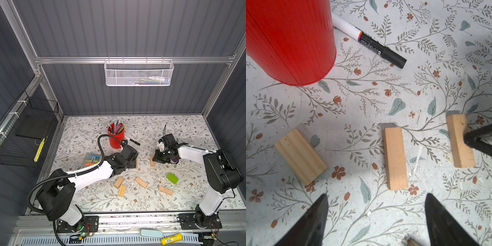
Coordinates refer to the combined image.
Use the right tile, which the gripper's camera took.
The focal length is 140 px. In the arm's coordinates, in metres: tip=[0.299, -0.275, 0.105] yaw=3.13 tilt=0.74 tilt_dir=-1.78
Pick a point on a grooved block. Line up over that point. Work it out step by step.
Grooved block: at (300, 155)
Where the gripper would land: (362, 183)
Error right in the picture ≈ -0.074 m
Error up in the picture ≈ 0.033 m
Picture right, in the arm's axes = (cos(yaw), sin(yaw)) = (cos(3.13), sin(3.13)) = (-1.000, 0.012)
Picture up, in the arm's axes = (-sin(yaw), cos(yaw)) = (-0.012, -1.000)
Move = error right × picture right + error up × picture up = -0.074 × (-1.000, 0.012) + 0.033 × (-0.012, -1.000) = (0.074, -0.034) m
Goal = tip + move = (0.299, -0.275) + (0.074, -0.034) = (0.373, -0.309) m
Distance to move = √(0.074² + (-0.034)²) = 0.081 m
Lined up to begin with (within 0.02 m)? 0.081 ≥ 0.02, so no
